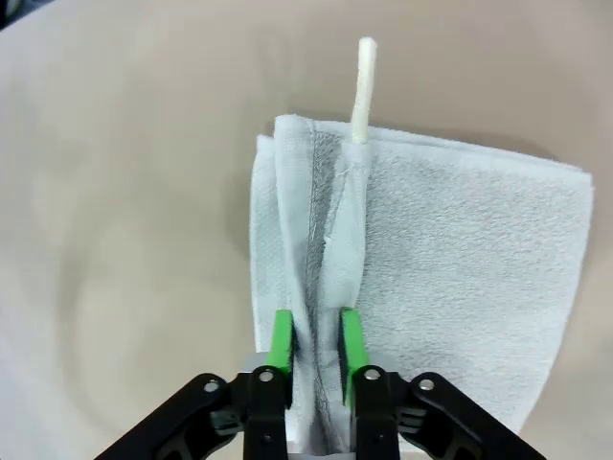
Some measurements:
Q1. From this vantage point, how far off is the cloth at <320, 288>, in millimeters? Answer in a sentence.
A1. The cloth at <320, 288> sits 144 millimeters from the camera.

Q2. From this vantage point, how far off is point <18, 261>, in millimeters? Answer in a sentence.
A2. Point <18, 261> sits 197 millimeters from the camera.

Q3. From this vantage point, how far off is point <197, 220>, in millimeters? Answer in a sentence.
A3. Point <197, 220> sits 176 millimeters from the camera.

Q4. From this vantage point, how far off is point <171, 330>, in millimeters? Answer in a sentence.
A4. Point <171, 330> sits 196 millimeters from the camera.

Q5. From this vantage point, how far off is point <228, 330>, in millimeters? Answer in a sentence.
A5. Point <228, 330> sits 191 millimeters from the camera.

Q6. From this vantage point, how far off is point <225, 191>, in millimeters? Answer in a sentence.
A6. Point <225, 191> sits 170 millimeters from the camera.

